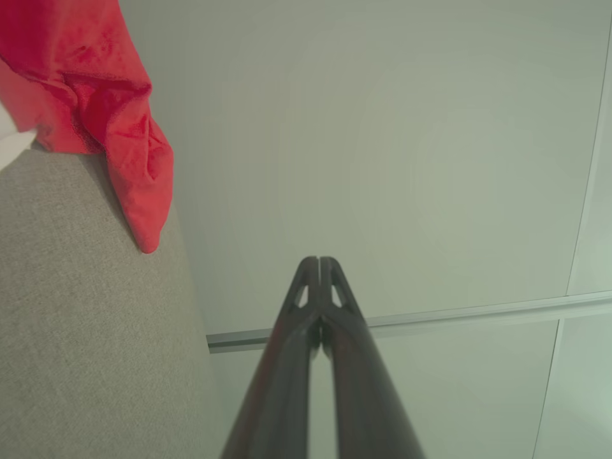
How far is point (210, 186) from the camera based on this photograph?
594mm

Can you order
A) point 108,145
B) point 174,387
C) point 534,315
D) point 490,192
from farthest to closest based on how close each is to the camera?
point 534,315 → point 490,192 → point 174,387 → point 108,145

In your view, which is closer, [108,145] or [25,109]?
[25,109]

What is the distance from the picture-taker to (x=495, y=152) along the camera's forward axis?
0.556m

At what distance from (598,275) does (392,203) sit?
528 millimetres

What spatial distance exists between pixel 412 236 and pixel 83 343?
536mm

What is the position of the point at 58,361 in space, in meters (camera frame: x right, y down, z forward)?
(-0.152, 0.081, 0.200)

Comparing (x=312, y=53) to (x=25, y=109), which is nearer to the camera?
(x=25, y=109)

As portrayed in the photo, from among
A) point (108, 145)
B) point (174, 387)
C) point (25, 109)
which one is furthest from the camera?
point (174, 387)

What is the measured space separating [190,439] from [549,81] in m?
0.756

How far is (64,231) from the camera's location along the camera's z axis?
217 millimetres

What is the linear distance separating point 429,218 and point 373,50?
31.5 centimetres

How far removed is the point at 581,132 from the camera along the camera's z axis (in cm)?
53.7

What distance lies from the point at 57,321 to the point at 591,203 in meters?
0.839

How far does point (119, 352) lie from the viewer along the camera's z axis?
258 mm

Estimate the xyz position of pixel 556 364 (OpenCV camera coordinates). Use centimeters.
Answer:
(63.1, 34.2, 75.7)

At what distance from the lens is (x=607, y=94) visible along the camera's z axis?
0.512 metres

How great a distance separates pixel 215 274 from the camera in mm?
676

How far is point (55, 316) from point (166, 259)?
170 millimetres

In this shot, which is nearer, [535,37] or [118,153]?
[118,153]

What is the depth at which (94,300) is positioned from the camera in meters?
0.238

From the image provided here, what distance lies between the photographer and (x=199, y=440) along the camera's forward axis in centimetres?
40.7

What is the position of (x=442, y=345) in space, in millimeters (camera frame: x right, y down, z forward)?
(317, 270, 725)
